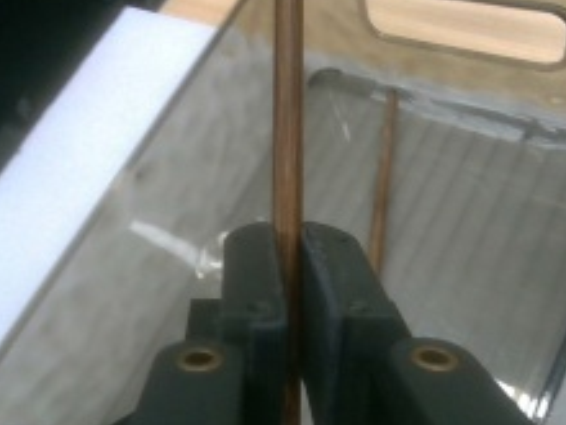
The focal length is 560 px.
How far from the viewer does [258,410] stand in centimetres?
7.6

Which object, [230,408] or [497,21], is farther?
[497,21]

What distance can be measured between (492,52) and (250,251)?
0.586 feet

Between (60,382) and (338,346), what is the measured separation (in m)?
0.173

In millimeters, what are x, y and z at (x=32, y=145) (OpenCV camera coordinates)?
(-156, -42, 335)

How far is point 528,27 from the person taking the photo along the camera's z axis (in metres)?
0.216

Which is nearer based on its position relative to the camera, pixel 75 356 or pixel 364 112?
pixel 75 356

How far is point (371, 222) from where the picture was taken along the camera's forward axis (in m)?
0.248

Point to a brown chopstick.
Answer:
(286, 75)

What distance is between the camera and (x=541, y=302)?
8.45 inches

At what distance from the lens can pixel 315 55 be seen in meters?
0.292

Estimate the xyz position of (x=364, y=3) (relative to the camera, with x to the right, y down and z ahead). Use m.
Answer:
(0.034, -0.089, 0.244)

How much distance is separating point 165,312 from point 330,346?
0.187 m

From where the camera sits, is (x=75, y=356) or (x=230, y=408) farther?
(x=75, y=356)

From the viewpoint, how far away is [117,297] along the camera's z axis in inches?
8.90

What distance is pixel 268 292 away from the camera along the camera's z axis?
0.274 feet

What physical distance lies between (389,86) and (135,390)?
18.7 centimetres

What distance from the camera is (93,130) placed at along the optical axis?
0.327 metres
